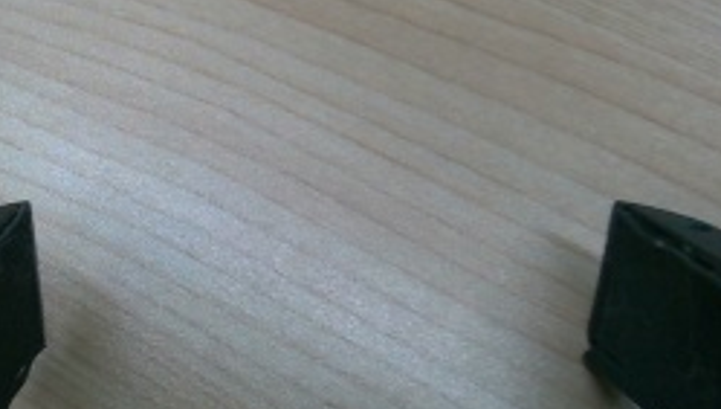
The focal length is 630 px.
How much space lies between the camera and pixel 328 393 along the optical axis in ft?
0.320

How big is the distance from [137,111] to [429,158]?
5.4cm

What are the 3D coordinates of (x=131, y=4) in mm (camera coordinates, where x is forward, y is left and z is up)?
(121, 46, 40)

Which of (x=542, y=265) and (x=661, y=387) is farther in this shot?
(x=542, y=265)

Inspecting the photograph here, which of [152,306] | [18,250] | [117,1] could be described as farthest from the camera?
[117,1]

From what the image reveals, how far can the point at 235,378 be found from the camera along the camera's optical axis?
0.318 ft

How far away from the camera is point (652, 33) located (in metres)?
0.125

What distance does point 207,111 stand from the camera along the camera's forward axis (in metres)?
0.112

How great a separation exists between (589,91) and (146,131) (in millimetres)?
80

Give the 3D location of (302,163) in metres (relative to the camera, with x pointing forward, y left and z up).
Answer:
(0.110, 0.010, 0.007)

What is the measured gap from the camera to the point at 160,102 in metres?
0.113

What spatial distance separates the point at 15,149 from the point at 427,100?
76 mm

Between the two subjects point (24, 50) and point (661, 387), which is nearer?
point (661, 387)

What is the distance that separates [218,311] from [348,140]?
0.122ft

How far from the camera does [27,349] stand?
82 millimetres

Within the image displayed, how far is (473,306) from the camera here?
0.341ft

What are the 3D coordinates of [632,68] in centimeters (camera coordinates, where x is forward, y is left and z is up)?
(12.1, -4.8, 2.5)

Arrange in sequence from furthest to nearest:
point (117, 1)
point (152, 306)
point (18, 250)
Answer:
point (117, 1) → point (152, 306) → point (18, 250)

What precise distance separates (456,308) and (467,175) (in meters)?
0.023

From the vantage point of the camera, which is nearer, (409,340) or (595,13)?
(409,340)

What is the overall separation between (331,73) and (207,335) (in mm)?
52

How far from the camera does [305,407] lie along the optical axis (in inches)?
3.80

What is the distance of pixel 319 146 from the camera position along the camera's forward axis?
0.111 meters
